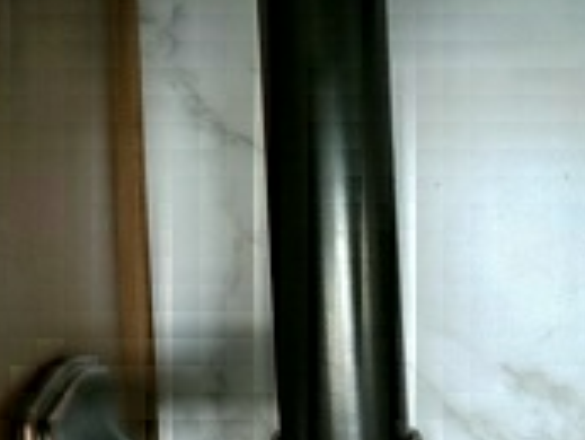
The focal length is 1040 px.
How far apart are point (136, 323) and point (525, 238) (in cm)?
9.3

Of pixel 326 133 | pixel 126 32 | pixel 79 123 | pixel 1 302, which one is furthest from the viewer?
pixel 126 32

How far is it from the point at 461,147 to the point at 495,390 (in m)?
0.057

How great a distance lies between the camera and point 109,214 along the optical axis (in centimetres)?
22.4

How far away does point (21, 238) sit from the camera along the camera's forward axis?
15.7 cm

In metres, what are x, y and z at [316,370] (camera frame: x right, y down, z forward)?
(0.004, 0.024, 0.170)

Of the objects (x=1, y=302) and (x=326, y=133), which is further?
(x=326, y=133)

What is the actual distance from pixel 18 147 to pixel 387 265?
0.062 m

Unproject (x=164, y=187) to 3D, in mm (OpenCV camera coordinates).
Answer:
(-31, -8, 253)

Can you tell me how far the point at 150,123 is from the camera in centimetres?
25.3

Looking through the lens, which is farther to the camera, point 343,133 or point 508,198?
point 508,198

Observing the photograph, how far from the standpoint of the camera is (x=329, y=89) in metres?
0.167

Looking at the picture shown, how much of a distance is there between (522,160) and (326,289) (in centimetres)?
9.5

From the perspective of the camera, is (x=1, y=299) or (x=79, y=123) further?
(x=79, y=123)

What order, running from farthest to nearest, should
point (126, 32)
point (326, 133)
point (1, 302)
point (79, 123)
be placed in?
point (126, 32), point (79, 123), point (326, 133), point (1, 302)

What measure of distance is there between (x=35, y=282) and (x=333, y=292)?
0.047m

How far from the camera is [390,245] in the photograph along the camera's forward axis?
0.567ft

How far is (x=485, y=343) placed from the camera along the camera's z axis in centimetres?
25.1

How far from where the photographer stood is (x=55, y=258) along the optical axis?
0.178 metres

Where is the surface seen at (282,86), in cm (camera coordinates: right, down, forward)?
(-0.2, -2.2, 16.9)

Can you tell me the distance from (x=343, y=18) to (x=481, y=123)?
89 mm

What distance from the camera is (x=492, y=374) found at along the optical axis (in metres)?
0.252

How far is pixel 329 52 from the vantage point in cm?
16.7
